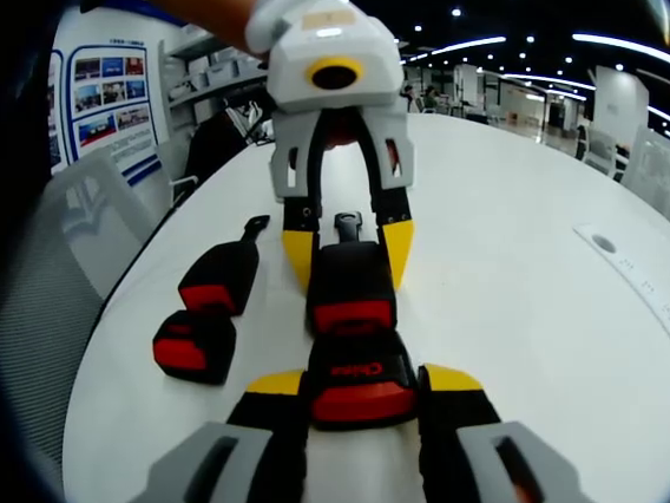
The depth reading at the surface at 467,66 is 427.1 cm.
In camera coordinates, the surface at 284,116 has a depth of 14.2 cm.
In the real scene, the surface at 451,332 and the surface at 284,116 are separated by 17.2 cm, point to point.
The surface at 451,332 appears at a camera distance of 13.5 cm.
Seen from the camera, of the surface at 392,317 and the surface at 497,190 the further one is the surface at 497,190.
